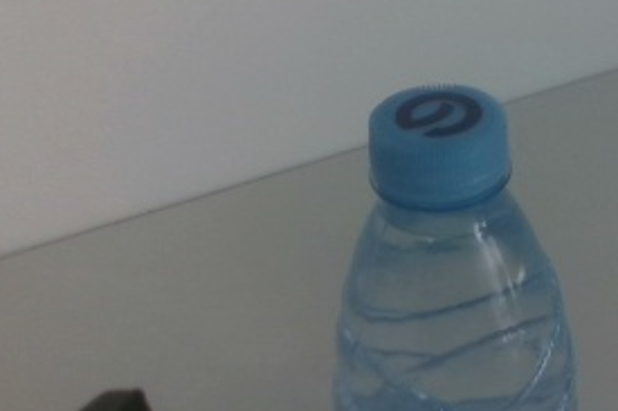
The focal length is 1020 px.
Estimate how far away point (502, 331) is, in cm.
24.4
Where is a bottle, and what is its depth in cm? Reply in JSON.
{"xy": [455, 405], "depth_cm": 24.5}
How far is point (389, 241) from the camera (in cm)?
23.5
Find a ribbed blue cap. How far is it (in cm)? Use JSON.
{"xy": [441, 124], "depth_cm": 22.6}
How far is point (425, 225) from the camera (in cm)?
23.0
